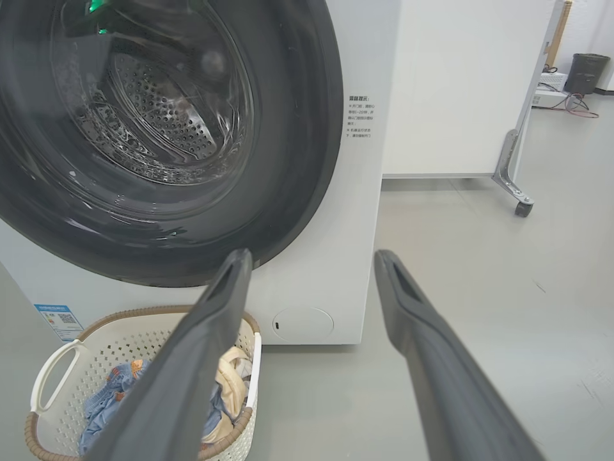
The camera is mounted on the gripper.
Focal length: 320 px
The depth of the spot at pixel <356, 212> is 41.6 cm.
With the spot at pixel <150, 45> set to zero depth, the spot at pixel <546, 264> sits at 44.2 cm.
How much farther the spot at pixel <425, 247> is than the spot at pixel <102, 124> from the camera: 47.0 cm.
